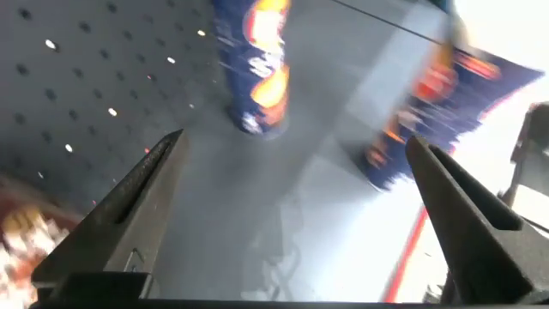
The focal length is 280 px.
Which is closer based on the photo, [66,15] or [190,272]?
[66,15]

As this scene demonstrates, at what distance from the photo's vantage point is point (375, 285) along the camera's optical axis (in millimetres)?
274

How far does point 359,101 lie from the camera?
39.2 cm

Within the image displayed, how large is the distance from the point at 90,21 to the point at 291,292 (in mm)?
281

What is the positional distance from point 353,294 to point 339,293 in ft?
0.046

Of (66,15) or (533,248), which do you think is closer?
(533,248)

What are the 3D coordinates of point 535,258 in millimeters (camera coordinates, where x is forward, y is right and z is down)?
(67, 63, 23)

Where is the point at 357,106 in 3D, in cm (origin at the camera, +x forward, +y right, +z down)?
(38.8, 11.7, -7.5)

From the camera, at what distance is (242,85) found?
0.255 metres

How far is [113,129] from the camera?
265 mm

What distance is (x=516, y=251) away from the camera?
2.70 inches

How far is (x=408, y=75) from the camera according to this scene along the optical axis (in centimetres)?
41.9

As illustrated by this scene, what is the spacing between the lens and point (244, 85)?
0.835 ft

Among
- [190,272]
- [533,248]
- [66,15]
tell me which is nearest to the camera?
[533,248]

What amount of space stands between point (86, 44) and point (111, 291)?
21.6 centimetres

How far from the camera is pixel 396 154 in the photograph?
0.813 feet

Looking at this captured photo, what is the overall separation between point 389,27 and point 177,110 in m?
0.380

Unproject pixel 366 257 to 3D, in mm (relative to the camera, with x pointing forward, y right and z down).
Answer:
(286, 96, 99)

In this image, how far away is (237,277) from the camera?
27.4cm

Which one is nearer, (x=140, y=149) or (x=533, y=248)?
(x=533, y=248)

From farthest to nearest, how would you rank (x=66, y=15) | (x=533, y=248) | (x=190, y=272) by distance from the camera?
1. (x=190, y=272)
2. (x=66, y=15)
3. (x=533, y=248)

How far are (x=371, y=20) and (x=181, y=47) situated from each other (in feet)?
1.146

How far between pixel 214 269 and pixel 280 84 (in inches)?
7.51
